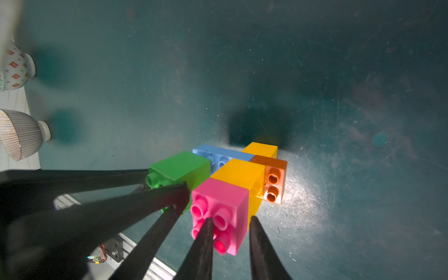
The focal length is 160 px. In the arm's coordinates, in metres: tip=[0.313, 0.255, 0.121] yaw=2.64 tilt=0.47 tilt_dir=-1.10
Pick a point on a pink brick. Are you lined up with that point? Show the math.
Pink brick: pixel (220, 194)
Spot straight below the gripper: (227, 227)
Offset right in the picture: about -0.004 m
Offset up in the picture: about 0.020 m
Picture right, in the arm's axes = (cos(yaw), sin(yaw)) = (cos(2.64), sin(2.64)) = (-0.877, 0.481)
Picture up, in the arm's axes = (-sin(yaw), cos(yaw)) = (-0.481, -0.877)
Move = offset right * picture right + offset up * picture up = -0.004 * (-0.877, 0.481) + 0.020 * (-0.481, -0.877) = (-0.006, -0.019) m
New position = tip + move = (0.313, 0.255) + (-0.006, -0.019) = (0.307, 0.236) m
Length of the move = sqrt((-0.006)^2 + (-0.019)^2) = 0.01992 m
Lined up (within 0.02 m)? 0.01992 < 0.02, so yes
